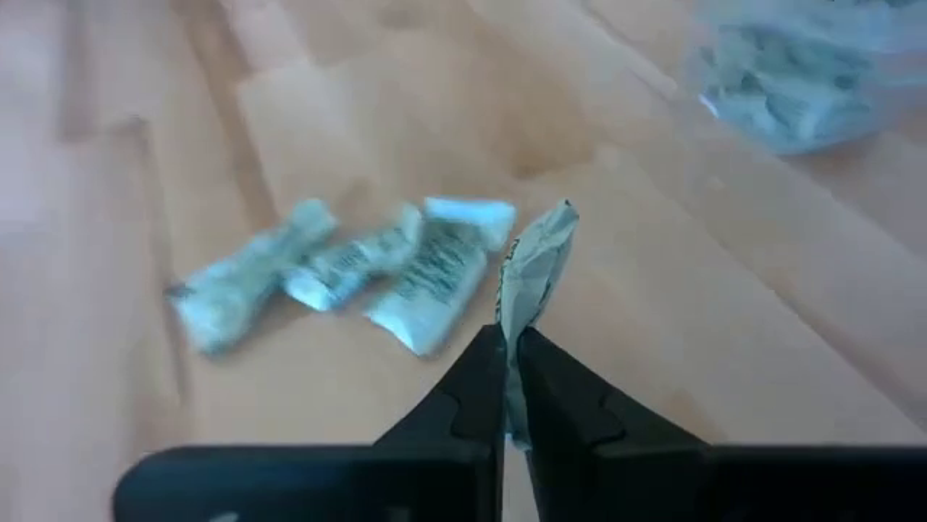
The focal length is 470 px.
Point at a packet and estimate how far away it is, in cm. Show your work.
Location: (220, 297)
Opposite edges: (186, 327), (332, 231)
Size in the image = √((332 − 186)² + (327 − 231)²) = 175 px
Physical size ≈ 5.8 cm
Distance from the camera = focal length × physical size ÷ size in the image = 470 × 5.8 ÷ 175 = 15.6 cm
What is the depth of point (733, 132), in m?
0.18
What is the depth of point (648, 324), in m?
0.14
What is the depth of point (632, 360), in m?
0.14
